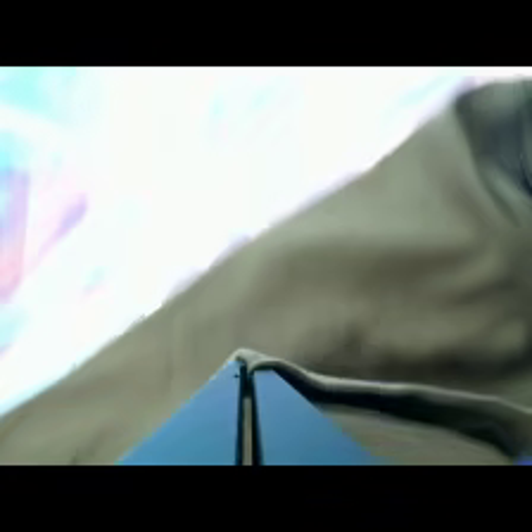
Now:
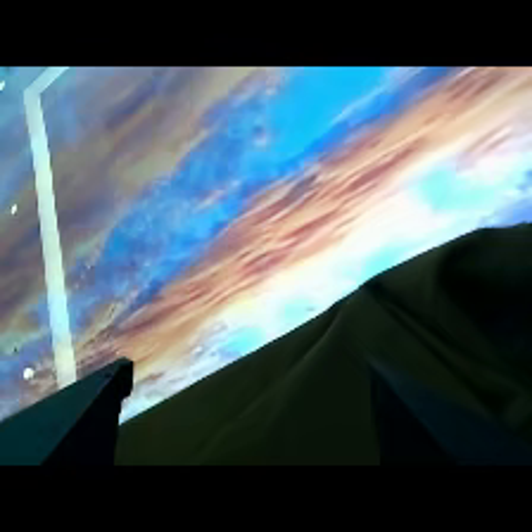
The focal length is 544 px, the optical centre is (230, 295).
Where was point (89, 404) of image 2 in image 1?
on the gripper
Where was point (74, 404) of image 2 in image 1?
on the gripper
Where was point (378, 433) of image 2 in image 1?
on the gripper
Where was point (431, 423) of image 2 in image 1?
on the gripper
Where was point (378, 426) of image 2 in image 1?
on the gripper
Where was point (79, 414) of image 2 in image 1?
on the gripper
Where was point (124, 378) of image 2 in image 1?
on the gripper
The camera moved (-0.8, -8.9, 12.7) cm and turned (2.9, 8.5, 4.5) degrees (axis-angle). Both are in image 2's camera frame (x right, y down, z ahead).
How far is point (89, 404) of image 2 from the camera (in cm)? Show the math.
Match in image 1: it moves with the camera, so can't triangulate
Estimated depth ~ 14.4 cm
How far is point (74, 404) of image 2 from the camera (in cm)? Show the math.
Match in image 1: it moves with the camera, so can't triangulate
Estimated depth ~ 14.4 cm
